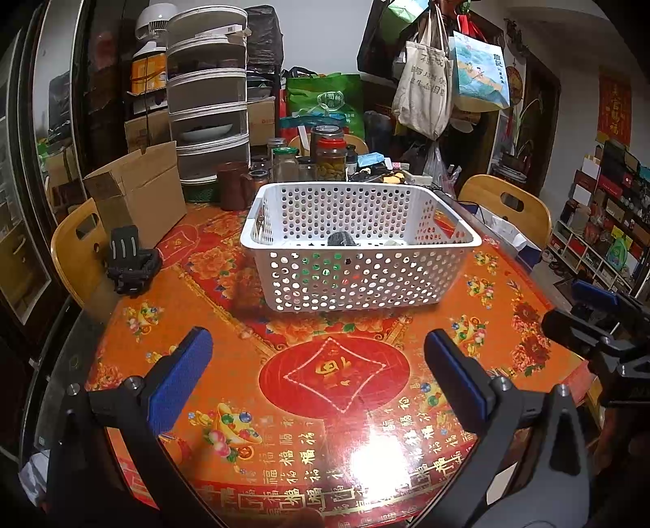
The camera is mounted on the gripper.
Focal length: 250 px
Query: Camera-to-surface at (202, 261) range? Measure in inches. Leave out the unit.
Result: 17.2
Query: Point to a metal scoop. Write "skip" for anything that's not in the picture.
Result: skip
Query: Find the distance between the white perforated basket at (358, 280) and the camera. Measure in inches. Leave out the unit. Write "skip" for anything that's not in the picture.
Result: 11.5
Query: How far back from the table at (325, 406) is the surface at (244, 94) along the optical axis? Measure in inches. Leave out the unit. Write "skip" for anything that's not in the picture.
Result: 13.8
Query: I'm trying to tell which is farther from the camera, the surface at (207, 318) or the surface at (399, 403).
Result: surface at (207, 318)
